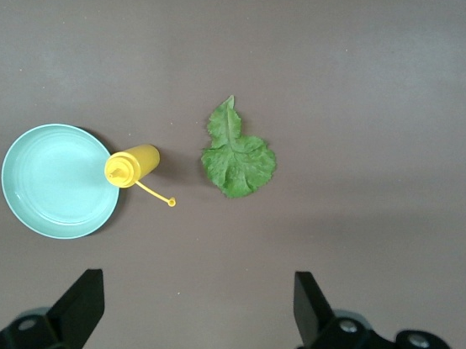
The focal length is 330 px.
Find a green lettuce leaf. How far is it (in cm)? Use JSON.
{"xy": [238, 160], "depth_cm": 55.5}
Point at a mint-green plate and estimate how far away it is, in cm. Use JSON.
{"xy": [57, 179], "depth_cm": 56.2}
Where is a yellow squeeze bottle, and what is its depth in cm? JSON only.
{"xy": [130, 165], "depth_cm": 41.4}
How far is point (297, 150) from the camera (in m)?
0.56
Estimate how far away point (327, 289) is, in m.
0.60
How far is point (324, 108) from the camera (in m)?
0.55
